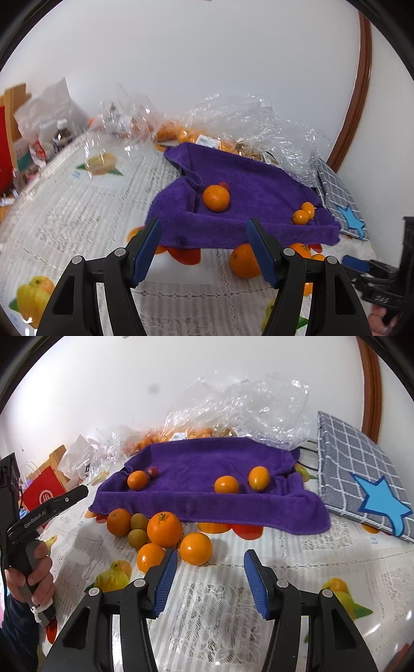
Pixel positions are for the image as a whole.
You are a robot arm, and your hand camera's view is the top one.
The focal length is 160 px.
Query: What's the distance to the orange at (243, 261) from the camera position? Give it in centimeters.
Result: That's 14.5 cm.
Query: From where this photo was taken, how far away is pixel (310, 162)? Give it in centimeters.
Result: 39.5 cm or so.
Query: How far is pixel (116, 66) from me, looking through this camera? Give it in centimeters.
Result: Somewhere near 33.9 cm.
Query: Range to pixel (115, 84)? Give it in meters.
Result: Pixel (115, 84) sits about 0.373 m away.
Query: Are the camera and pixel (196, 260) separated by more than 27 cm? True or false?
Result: false
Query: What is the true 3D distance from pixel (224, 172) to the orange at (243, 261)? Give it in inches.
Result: 8.7 in
